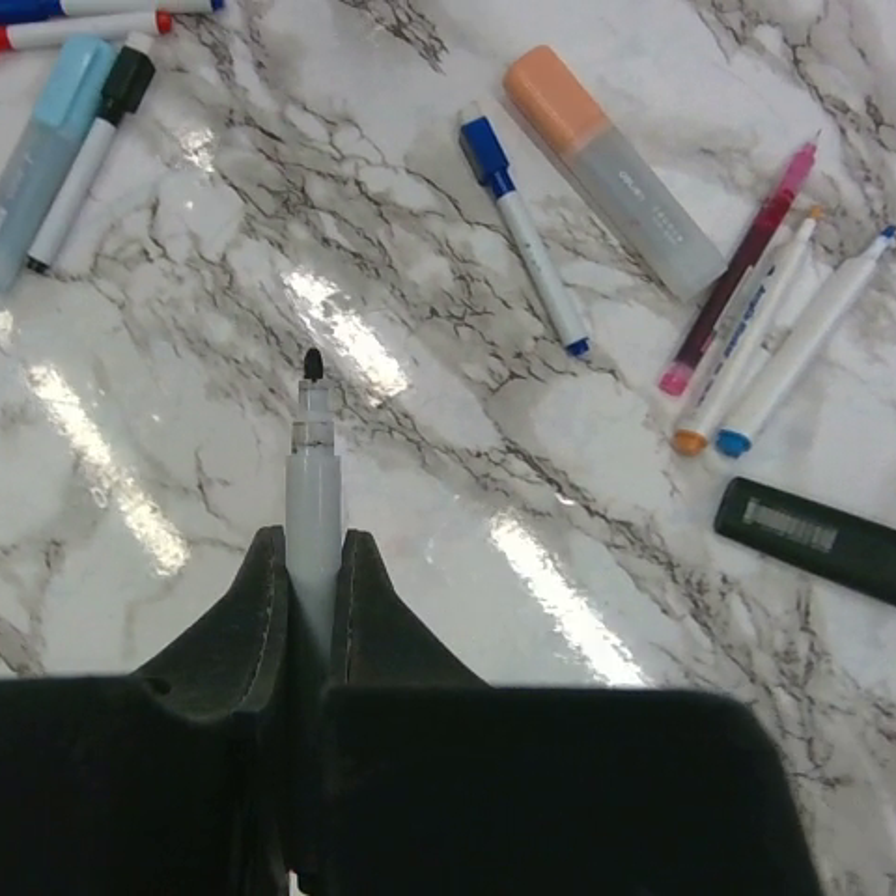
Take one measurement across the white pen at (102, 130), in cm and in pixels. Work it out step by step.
Physical size: about 11.4 cm
Endpoints: (33, 269), (149, 38)
Size in pixels = sqrt((149 - 33)^2 + (269 - 38)^2) = 258 px
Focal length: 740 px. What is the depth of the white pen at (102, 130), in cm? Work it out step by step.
Depth = focal length * physical size / size in pixels = 740 * 11.4 / 258 = 32.7 cm
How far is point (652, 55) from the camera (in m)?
0.305
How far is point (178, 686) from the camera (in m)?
0.075
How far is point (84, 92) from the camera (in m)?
0.308
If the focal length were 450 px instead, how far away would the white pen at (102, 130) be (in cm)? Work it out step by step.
Depth = focal length * physical size / size in pixels = 450 * 11.4 / 258 = 19.9 cm
